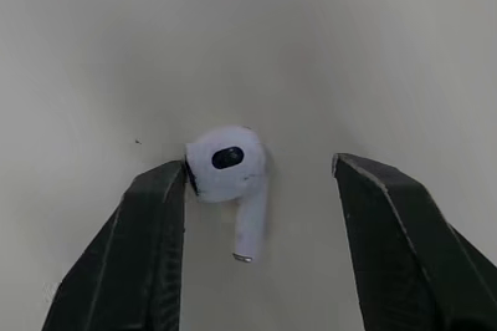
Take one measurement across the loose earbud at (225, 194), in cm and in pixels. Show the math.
Real size ≈ 1.5 cm
Edge pixels: (198, 196), (266, 193)
Apparent size = √((266 - 198)² + (196 - 193)²) = 68 px
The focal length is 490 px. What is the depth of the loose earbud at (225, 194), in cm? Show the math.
Distance from the camera = focal length × real size / apparent size = 490 × 1.5 / 68 = 10.8 cm
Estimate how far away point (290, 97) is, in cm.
10.2
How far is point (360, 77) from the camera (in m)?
0.10
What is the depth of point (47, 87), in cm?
9.4
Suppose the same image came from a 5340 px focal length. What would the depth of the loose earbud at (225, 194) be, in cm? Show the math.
Distance from the camera = focal length × real size / apparent size = 5340 × 1.5 / 68 = 117.8 cm
